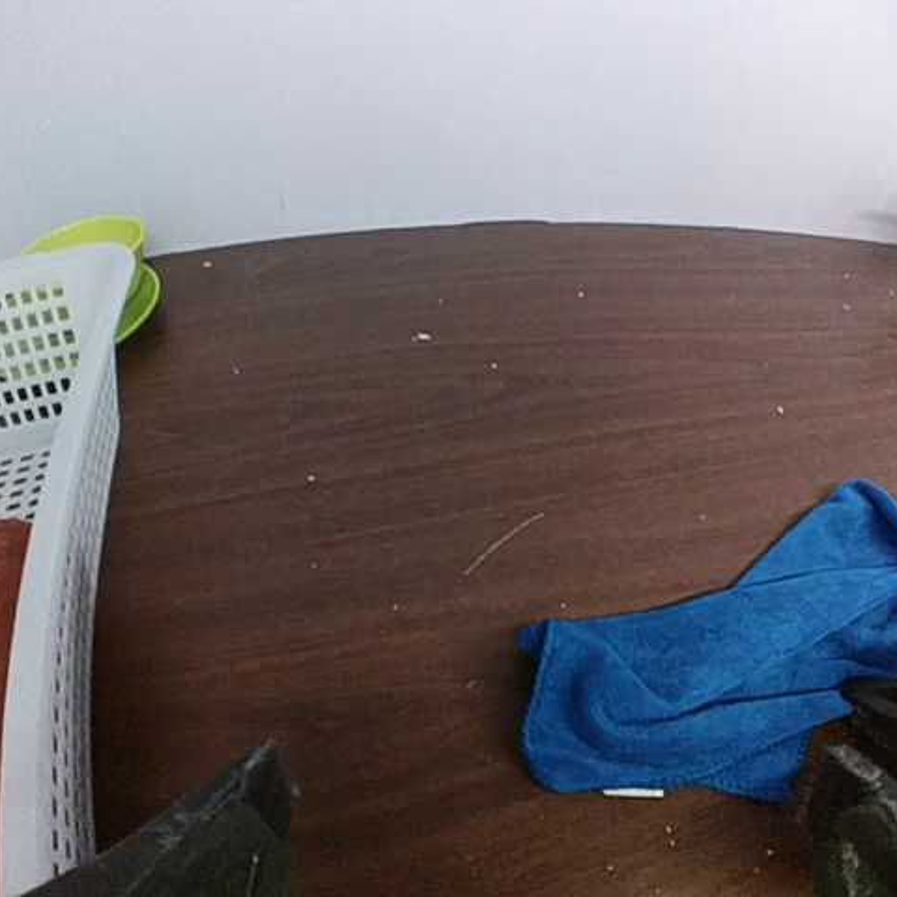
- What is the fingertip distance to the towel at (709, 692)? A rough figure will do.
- about 0.17 metres
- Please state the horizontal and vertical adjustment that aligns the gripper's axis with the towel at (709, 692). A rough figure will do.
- right by 0.07 metres, then down by 0.10 metres
